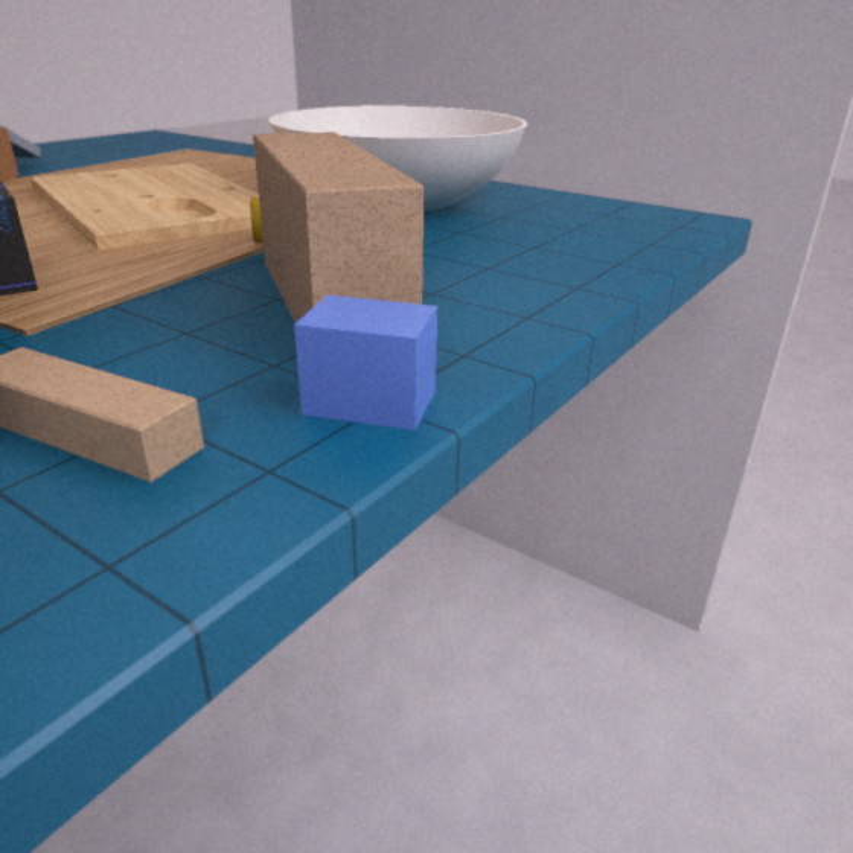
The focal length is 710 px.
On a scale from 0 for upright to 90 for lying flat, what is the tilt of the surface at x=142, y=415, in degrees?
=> 89
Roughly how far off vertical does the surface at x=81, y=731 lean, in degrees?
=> 0
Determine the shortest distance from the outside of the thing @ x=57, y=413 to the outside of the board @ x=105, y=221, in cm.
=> 18.1
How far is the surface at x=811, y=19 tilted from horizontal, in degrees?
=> 90
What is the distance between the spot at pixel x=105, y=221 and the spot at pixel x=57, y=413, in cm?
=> 25.9
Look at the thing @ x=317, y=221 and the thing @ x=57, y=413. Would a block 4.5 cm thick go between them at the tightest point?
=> Yes
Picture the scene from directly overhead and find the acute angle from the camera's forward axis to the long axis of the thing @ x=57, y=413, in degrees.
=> 63
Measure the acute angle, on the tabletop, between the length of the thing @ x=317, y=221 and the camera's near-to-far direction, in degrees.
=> 20
